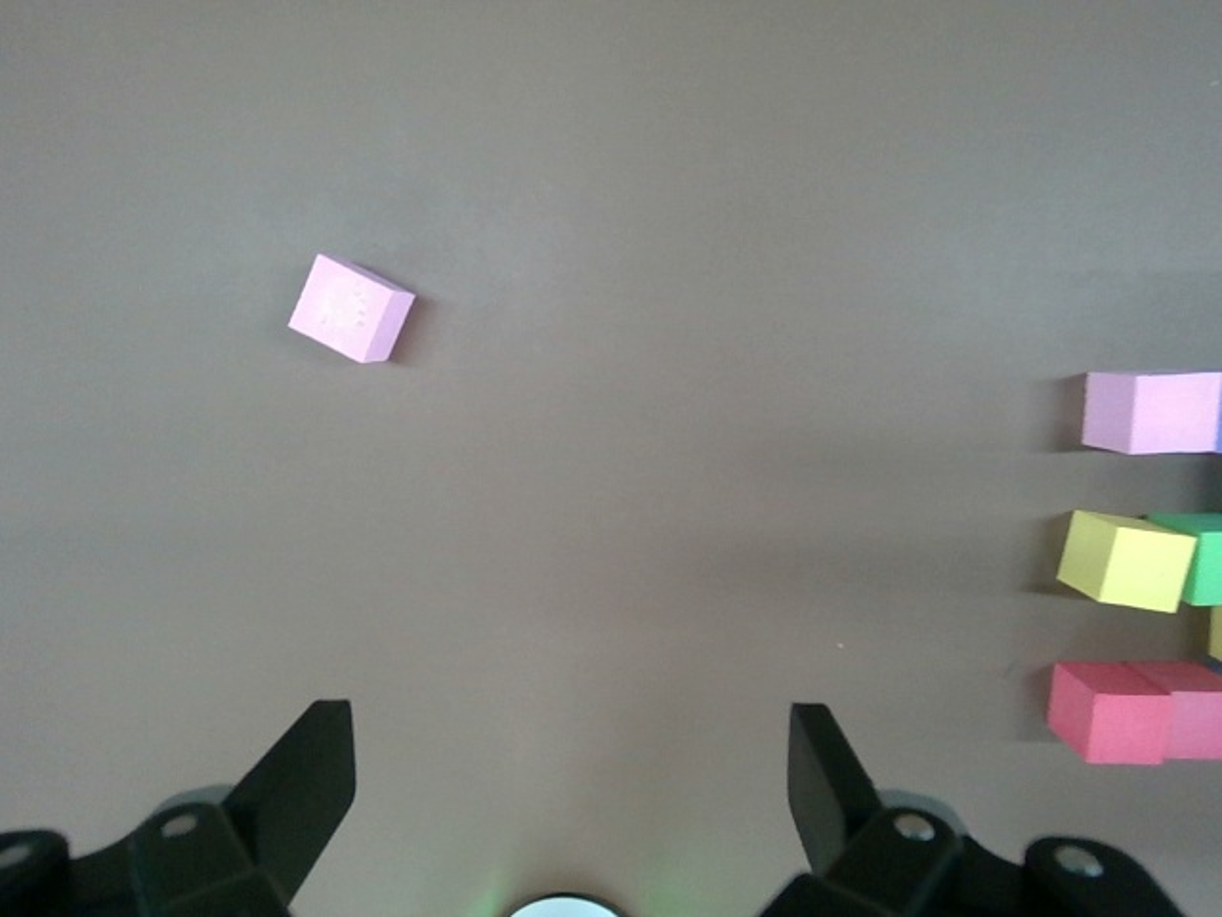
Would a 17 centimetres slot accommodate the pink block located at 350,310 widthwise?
yes

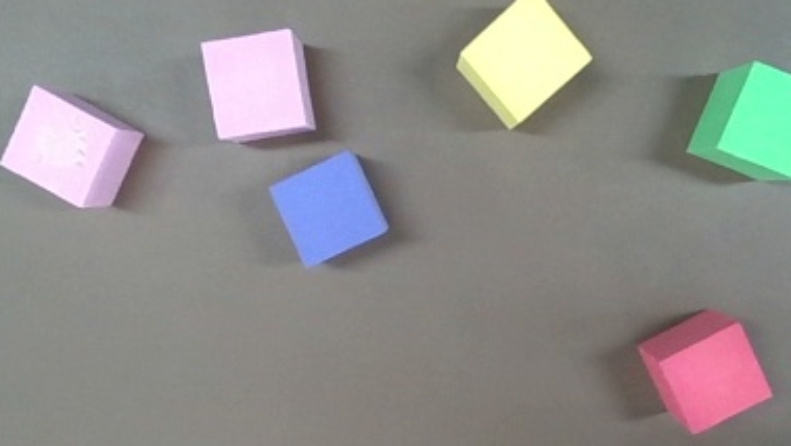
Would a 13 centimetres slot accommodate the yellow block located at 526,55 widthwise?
yes

